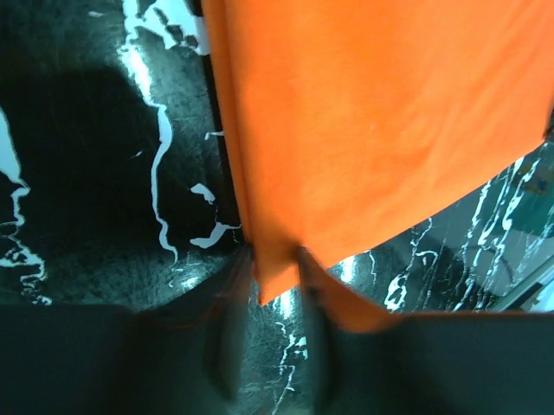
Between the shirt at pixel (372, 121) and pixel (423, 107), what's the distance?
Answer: 1.3 inches.
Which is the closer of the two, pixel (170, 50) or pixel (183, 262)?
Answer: Pixel (170, 50).
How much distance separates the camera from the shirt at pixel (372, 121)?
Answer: 5.7 inches.
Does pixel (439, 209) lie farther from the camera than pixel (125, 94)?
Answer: Yep.
